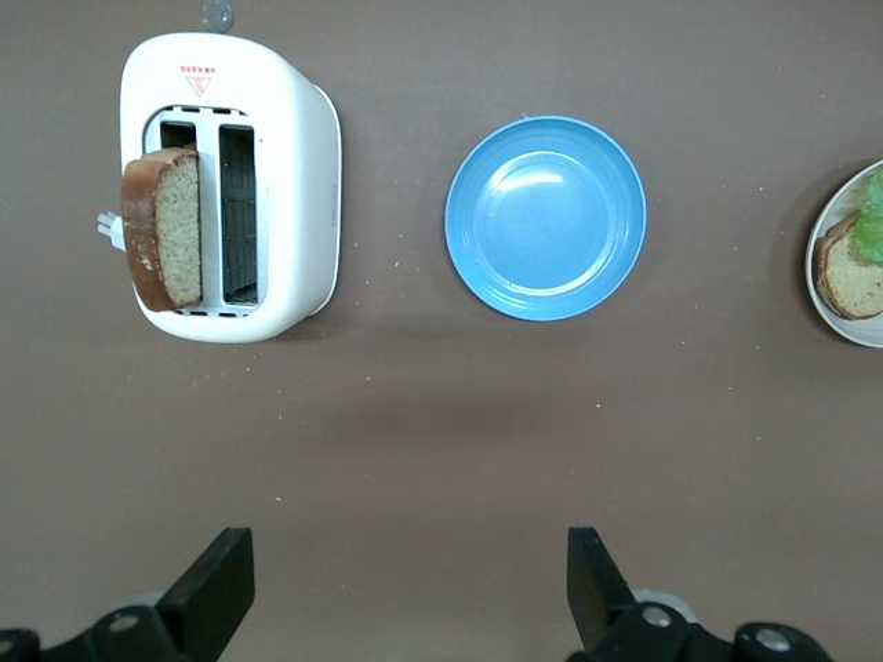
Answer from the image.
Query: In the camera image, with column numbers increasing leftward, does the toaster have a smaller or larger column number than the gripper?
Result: larger
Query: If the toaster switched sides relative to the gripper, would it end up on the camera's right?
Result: yes
